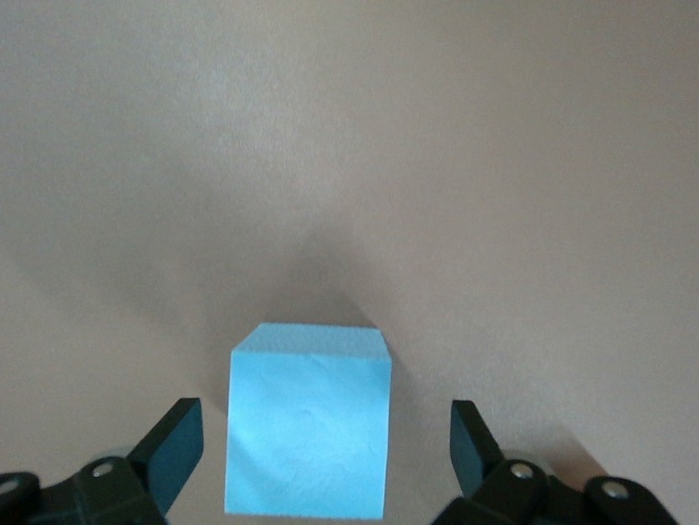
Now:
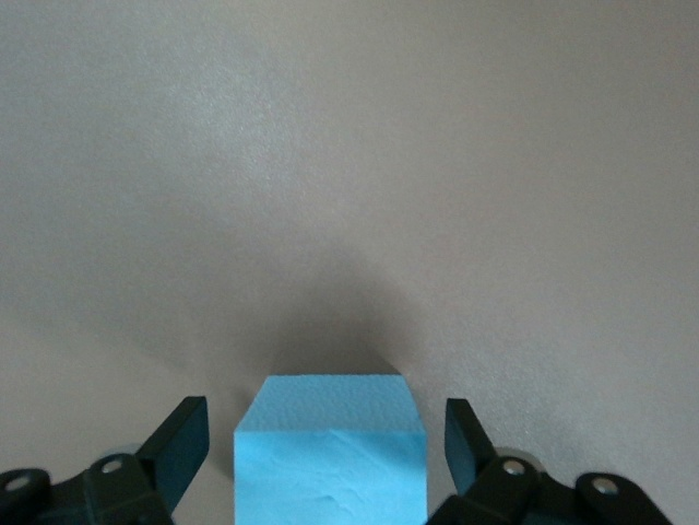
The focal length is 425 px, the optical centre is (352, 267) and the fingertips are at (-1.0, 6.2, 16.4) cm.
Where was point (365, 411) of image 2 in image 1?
[342, 346]
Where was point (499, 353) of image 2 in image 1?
[465, 315]
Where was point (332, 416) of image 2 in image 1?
[314, 347]
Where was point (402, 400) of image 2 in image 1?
[375, 343]
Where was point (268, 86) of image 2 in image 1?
[275, 69]
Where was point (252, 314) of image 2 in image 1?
[249, 269]
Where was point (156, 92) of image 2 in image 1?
[177, 68]
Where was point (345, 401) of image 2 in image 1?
[326, 340]
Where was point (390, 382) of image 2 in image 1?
[367, 332]
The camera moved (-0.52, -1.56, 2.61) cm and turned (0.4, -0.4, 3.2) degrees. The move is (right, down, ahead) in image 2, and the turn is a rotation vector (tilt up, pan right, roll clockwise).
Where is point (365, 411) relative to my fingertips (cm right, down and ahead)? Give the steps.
Same point in image 1: (342, 346)
Lens distortion: small
Without the rotation = (342, 346) rotated by (-0.4, 0.4, -3.2) degrees = (349, 349)
Shift in y = 349 − 411 = -62 px
Pixels from centre = 349 − 267 = 82 px
Depth = (focal length × move down − pixels from centre × move ahead) ÷ shift = (425 × (-1.56) − 82 × 2.61) ÷ (-62) = (-663 − 214.02) ÷ (-62) = -877.02 ÷ (-62) = 14.1 cm
Right of the camera = (x − centre x) × depth ÷ focal length = (365 − 352) × 14.1 ÷ 425 = 0.4 cm
Down from the camera = (y − centre y) × depth ÷ focal length = (411 − 267) × 14.1 ÷ 425 = 4.8 cm
From the fingertips = (right, down, depth) − fingertips = (0.4, 4.8, 14.1) − (-1.0, 6.2, 16.4) = (1.4, -1.4, -2.3) cm
Between the fingers? maybe
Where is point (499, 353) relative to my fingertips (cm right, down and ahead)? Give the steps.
Same point in image 1: (465, 315)
Lens distortion: small
Without the rotation = (465, 315) rotated by (-0.4, 0.4, -3.2) degrees = (471, 312)
Shift in y = 312 − 353 = -41 px
Pixels from centre = 312 − 267 = 45 px
Depth = (focal length × move down − pixels from centre × move ahead) ÷ shift = (425 × (-1.56) − 45 × 2.61) ÷ (-41) = (-663 − 117.45) ÷ (-41) = -780.45 ÷ (-41) = 19.0 cm
Right of the camera = (x − centre x) × depth ÷ focal length = (499 − 352) × 19.0 ÷ 425 = 6.6 cm
Down from the camera = (y − centre y) × depth ÷ focal length = (353 − 267) × 19.0 ÷ 425 = 3.8 cm
From the fingertips = (right, down, depth) − fingertips = (6.6, 3.8, 19.0) − (-1.0, 6.2, 16.4) = (7.6, -2.4, 2.6) cm
Between the fingers? no
